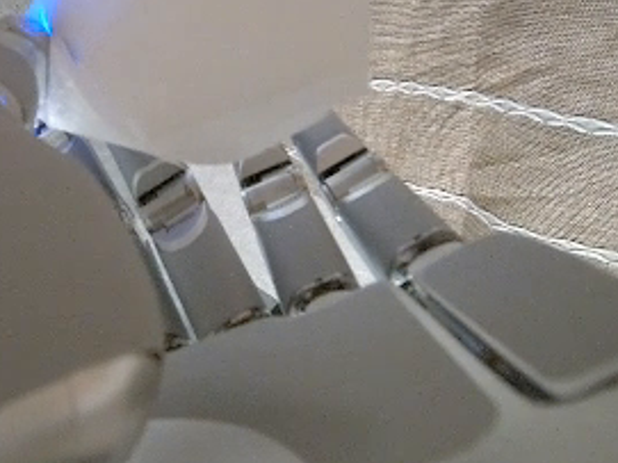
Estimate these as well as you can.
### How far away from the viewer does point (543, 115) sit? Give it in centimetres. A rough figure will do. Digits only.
47

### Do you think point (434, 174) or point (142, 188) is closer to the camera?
point (142, 188)

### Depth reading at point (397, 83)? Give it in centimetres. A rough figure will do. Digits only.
54

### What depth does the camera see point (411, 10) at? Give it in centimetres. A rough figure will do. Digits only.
49

